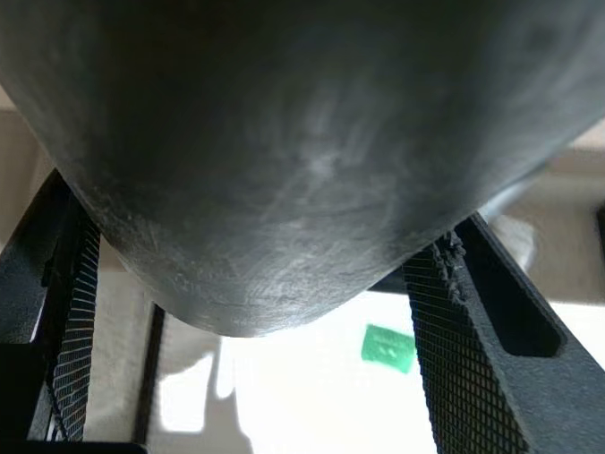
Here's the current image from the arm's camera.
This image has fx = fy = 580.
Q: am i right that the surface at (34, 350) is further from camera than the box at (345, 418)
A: no
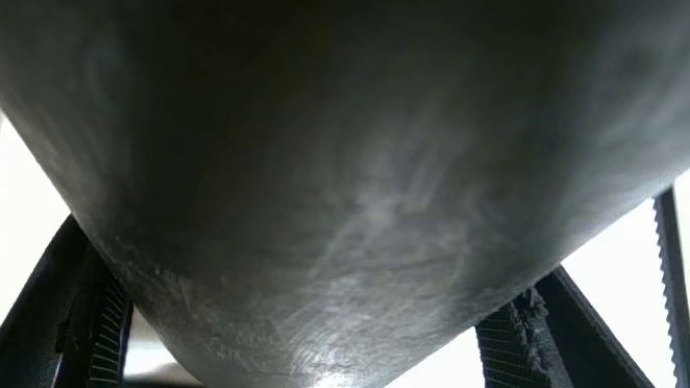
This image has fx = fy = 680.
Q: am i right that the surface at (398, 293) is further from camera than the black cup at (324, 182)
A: yes
